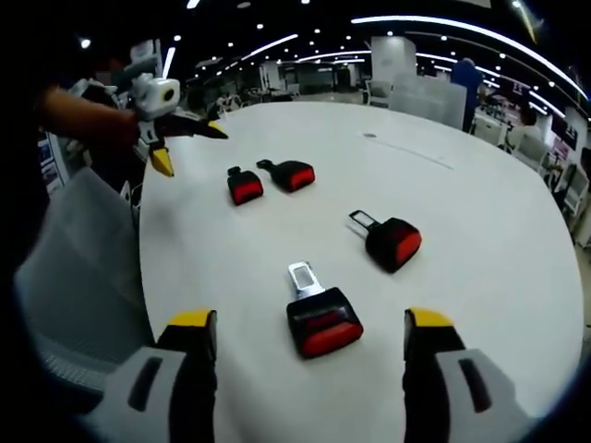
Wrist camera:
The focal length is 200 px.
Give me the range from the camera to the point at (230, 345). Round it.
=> 13 cm
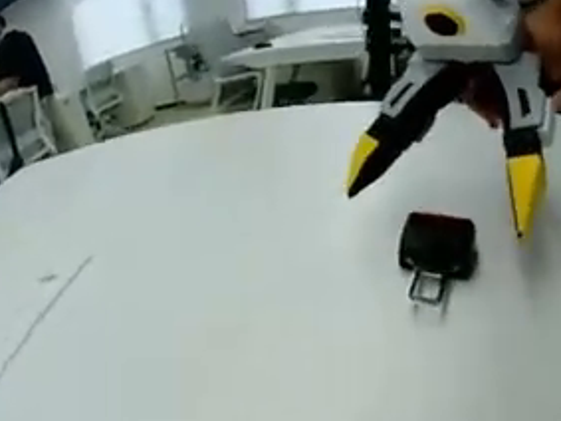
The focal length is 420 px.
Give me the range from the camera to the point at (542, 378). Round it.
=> 17 cm
